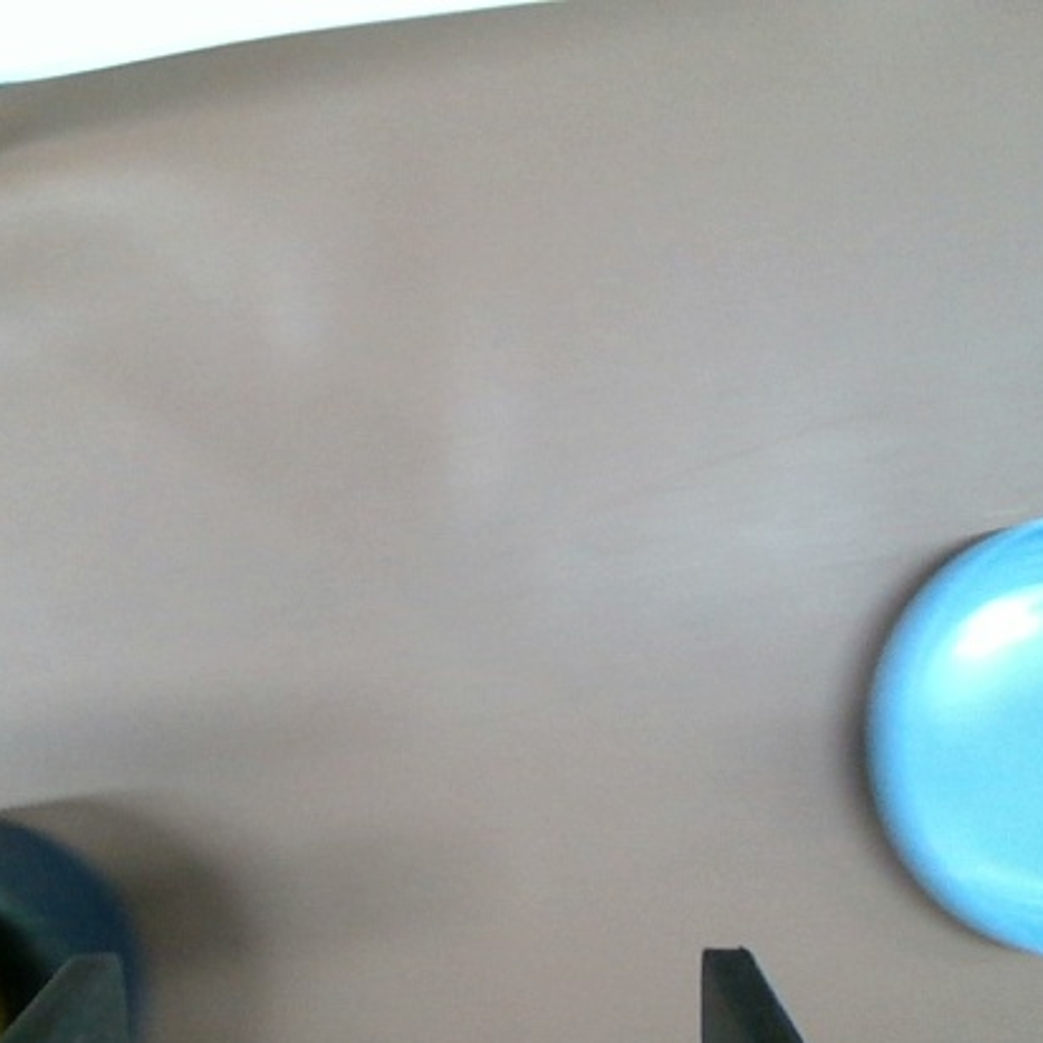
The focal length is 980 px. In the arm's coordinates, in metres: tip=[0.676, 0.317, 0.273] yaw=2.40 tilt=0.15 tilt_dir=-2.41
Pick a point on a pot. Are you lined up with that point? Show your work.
Pot: pixel (46, 885)
Going straight down, the gripper lands at: (441, 763)
Error right in the picture ≈ -0.155 m
Error up in the picture ≈ -0.039 m
Picture right, in the arm's axes = (cos(yaw), sin(yaw)) = (cos(2.40), sin(2.40)) = (-0.737, 0.675)
Picture up, in the arm's axes = (-sin(yaw), cos(yaw)) = (-0.675, -0.737)
Move = error right * picture right + error up * picture up = -0.155 * (-0.737, 0.675) + (-0.039) * (-0.675, -0.737) = (0.141, -0.076) m
Goal = tip + move = (0.676, 0.317) + (0.141, -0.076) = (0.817, 0.241) m
Length of the move = sqrt(0.141^2 + (-0.076)^2) = 0.160 m
Lined up (within 0.02 m)? 0.160 >= 0.02, so no
